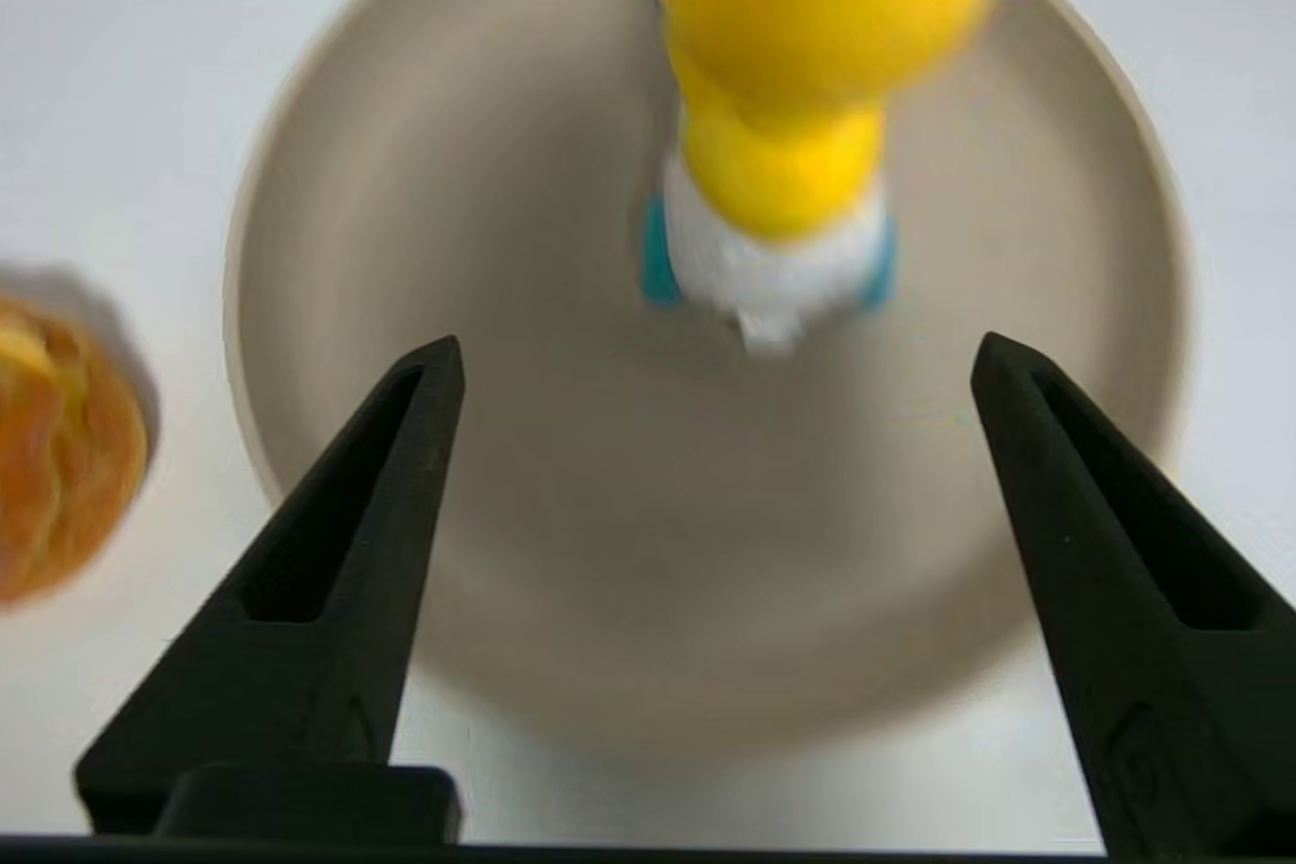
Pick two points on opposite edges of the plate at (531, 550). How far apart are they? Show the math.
True size ≈ 22.0 cm
Edges: (226, 304), (1183, 397)
Size in the image = sqrt((1183 - 226)^2 + (397 - 304)^2) = 962 px
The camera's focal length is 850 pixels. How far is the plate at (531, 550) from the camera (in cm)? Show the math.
Distance = focal length * true size / size in the image = 850 * 22.0 / 962 = 19.4 cm
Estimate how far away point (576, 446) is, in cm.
21.6
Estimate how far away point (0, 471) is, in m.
0.18
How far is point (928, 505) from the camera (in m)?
0.21
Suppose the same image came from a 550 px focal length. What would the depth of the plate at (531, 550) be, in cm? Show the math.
Distance = focal length * true size / size in the image = 550 * 22.0 / 962 = 12.6 cm
